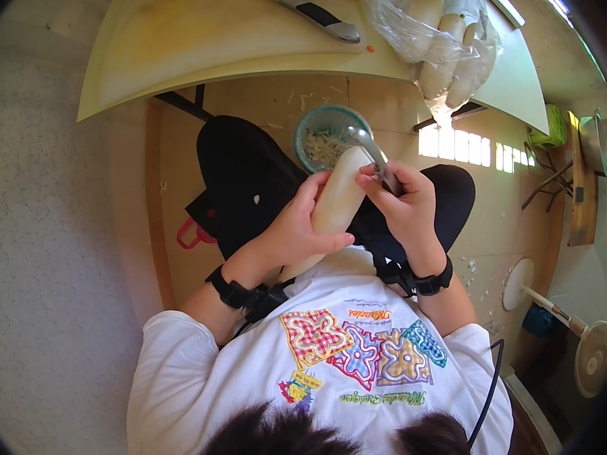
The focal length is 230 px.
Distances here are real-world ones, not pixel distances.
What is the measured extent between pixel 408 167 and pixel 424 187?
0.029 metres

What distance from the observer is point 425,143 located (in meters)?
0.963

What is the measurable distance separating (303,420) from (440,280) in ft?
0.794

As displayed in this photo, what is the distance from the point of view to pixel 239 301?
11.83 inches

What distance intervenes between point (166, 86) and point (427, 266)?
0.449m

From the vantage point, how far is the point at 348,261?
0.350 m

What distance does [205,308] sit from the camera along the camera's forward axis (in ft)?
0.958

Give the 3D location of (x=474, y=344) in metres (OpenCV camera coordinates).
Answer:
(0.250, 0.166, 0.234)

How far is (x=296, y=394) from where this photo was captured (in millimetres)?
168

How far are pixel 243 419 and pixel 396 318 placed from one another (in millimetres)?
204

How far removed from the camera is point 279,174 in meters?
0.473

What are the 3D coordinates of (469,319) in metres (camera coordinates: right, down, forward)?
(0.272, 0.147, 0.284)

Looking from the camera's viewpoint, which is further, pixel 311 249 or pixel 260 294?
pixel 260 294

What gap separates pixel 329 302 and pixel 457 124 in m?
1.183

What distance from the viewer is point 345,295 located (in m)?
0.298

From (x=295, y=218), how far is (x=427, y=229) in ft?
0.519

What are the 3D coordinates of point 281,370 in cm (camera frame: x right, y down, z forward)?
(-1.8, 13.0, 18.2)

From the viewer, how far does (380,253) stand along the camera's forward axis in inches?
15.52

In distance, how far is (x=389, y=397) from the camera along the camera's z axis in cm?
17.1
